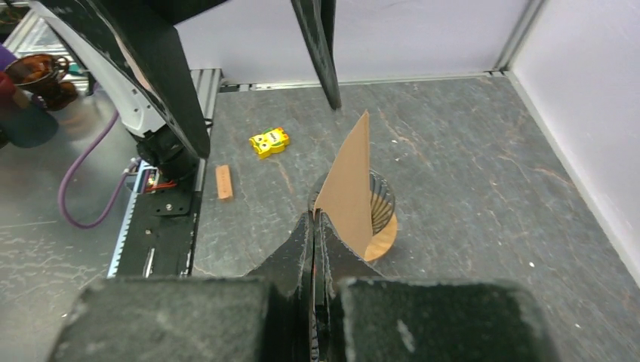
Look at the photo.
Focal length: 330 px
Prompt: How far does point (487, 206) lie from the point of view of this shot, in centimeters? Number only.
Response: 58.6

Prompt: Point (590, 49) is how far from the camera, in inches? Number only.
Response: 23.6

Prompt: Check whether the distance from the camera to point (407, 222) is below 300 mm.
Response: no

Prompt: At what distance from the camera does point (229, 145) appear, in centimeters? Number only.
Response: 66.9

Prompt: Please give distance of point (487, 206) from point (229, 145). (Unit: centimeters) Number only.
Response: 50.9

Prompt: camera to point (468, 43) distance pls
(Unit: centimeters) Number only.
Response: 79.1

